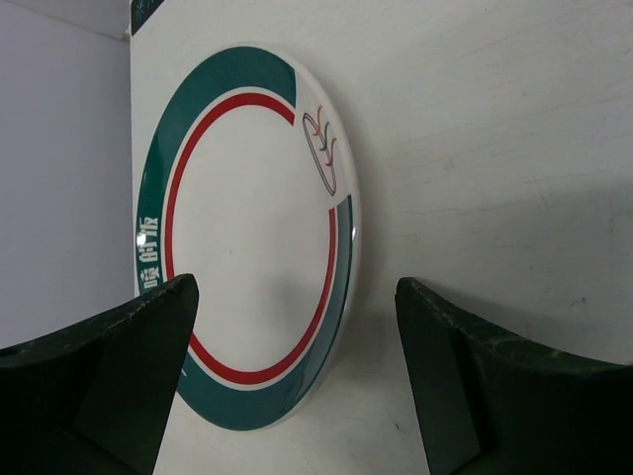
how far do I still have to push forward to be even with the white teal-rimmed plate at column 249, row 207
Use centimeters. Roughly 7.5 cm.
How far apart sideways are the gripper tips and the white teal-rimmed plate, and in what direction? Use centimeters. From here, 2.9 cm to the left.
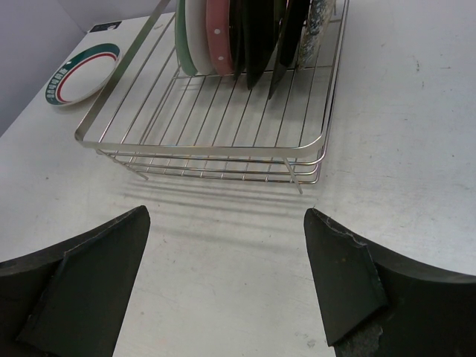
how far do I still have to push forward to be even with the pink plate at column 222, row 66
Use centimeters. Roughly 31.7 cm.
How far apart sideways are the gripper tips and the dish rack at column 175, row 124, and in what direction? Use centimeters. From here, 10.0 cm to the left.
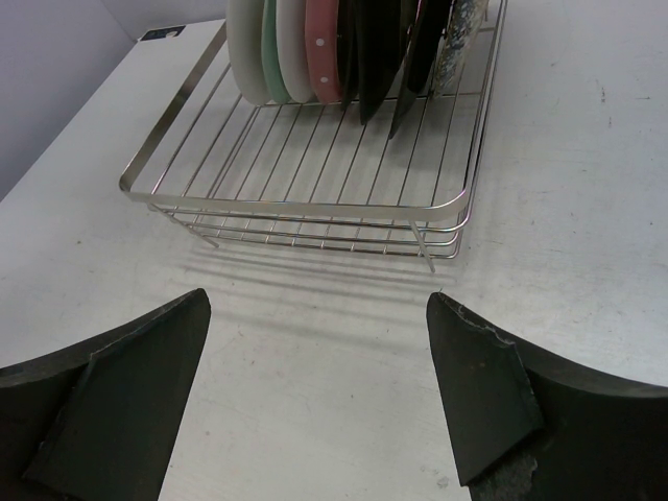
how far do I still have to push forward to be even with the dish rack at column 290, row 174
Use centimeters. Roughly 28.4 cm.
How far apart sideways are the gripper tips and the dish rack, and in what direction? Use centimeters. From here, 4.5 cm to the left.
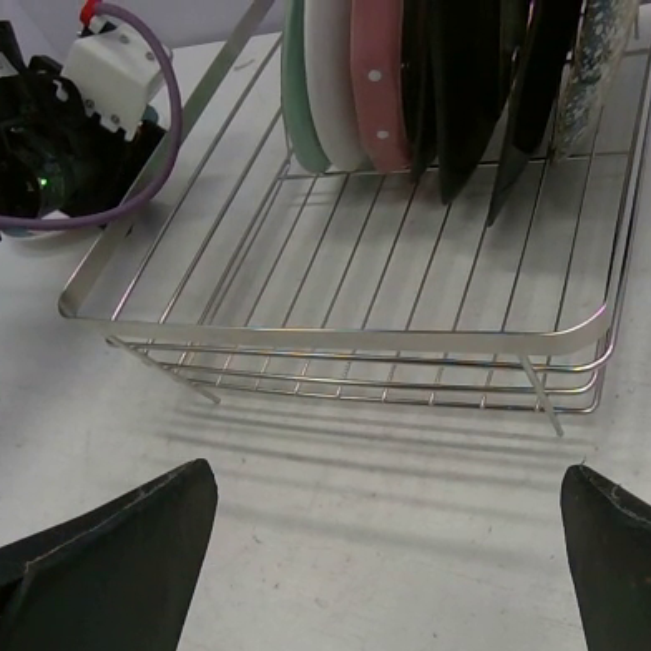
how far do I still have to push forward to be even with the dish rack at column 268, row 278
Use centimeters. Roughly 30.8 cm.
How far apart sideways are the gripper tips and the pink plate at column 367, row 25, and in what direction? Use centimeters. From here, 2.1 cm to the left.
